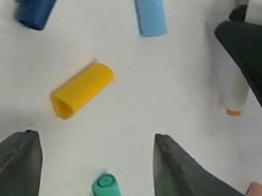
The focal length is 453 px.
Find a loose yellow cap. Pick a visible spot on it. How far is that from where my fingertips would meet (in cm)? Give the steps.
Where the fingertips would meet: pixel (95, 140), depth ≈ 15.0 cm
Loose yellow cap: pixel (82, 89), depth ≈ 19.6 cm
Forward = object depth − fingertip depth = 19.6 − 15.0 = 4.6 cm
Right of the fingertips ≈ -0.7 cm
Down from the fingertips ≈ -1.7 cm
Total distance = √(forward² + right² + down²) = √(4.6² + (-0.7)² + (-1.7)²) = 5.0 cm
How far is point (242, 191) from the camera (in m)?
0.399
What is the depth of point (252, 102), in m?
0.377
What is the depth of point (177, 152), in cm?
12.3
